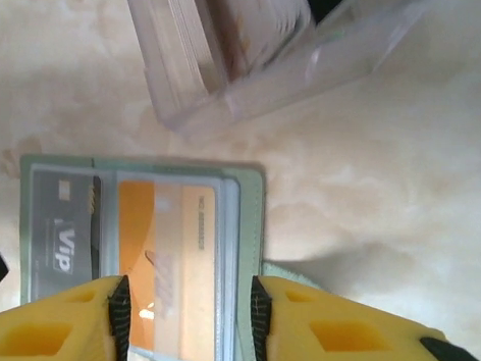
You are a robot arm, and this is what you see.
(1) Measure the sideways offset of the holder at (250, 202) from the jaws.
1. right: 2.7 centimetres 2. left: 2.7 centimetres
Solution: 1.
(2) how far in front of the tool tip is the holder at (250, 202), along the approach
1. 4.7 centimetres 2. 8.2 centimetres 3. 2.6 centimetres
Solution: 2.
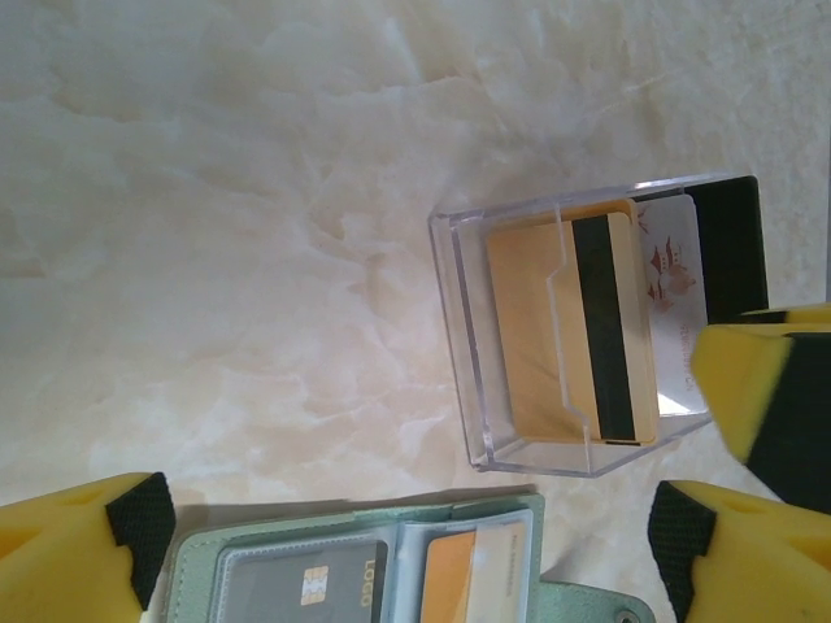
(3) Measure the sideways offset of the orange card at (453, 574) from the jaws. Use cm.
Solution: right: 1.6 centimetres
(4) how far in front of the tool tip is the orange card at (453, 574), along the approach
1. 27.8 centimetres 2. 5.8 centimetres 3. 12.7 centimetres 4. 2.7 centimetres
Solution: 2.
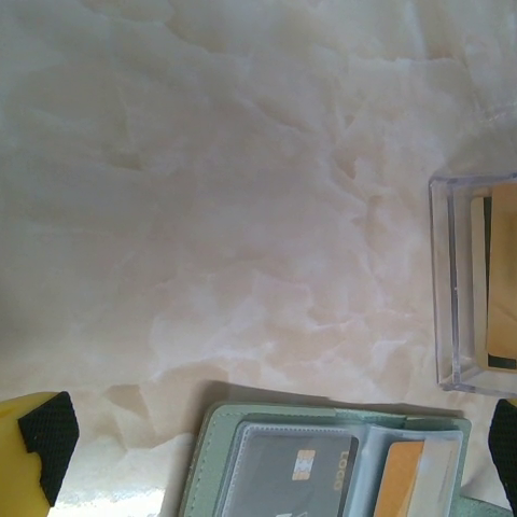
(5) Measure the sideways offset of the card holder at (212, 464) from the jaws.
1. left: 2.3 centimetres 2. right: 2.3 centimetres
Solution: 1.
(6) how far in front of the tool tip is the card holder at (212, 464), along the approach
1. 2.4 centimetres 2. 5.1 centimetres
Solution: 1.
